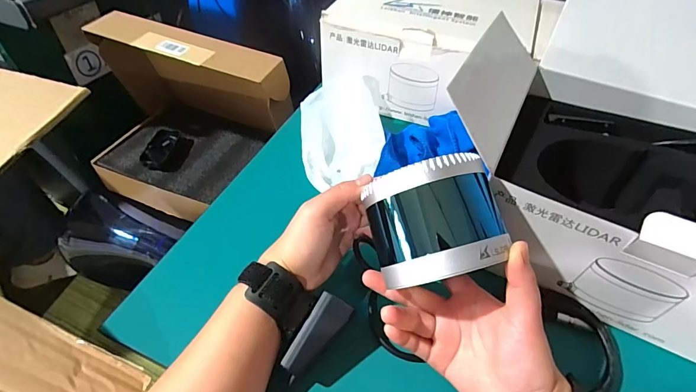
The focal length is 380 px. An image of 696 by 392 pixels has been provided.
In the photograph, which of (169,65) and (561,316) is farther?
(169,65)

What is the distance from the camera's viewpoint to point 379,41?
0.487 meters

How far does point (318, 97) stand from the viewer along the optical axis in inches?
20.91

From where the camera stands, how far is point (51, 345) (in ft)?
0.967

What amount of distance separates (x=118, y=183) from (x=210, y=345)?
702mm

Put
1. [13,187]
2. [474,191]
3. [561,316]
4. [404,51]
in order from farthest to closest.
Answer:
[13,187]
[404,51]
[561,316]
[474,191]

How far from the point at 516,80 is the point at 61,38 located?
0.903 m

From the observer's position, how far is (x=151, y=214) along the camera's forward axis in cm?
85.3

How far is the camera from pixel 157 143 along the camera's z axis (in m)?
0.830

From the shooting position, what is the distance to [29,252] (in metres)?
1.178

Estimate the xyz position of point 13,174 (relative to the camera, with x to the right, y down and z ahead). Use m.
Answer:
(-0.979, -0.063, 1.107)

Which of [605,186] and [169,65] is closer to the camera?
[605,186]

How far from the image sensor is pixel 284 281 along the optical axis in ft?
0.987

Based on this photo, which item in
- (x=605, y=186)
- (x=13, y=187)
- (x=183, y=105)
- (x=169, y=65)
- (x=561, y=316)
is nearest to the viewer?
(x=561, y=316)

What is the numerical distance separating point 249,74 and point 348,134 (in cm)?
26.2

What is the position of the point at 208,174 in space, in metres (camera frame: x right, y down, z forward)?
(-0.301, -0.045, 0.812)

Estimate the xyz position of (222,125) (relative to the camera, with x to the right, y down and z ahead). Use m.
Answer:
(-0.336, -0.190, 1.015)

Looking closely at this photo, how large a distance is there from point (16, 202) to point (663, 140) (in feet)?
5.010

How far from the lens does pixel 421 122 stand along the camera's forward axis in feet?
1.805

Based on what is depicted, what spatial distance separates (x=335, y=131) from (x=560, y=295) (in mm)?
311

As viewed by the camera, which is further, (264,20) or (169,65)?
(264,20)

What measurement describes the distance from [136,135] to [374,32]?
673mm

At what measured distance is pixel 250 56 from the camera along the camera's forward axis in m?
0.661
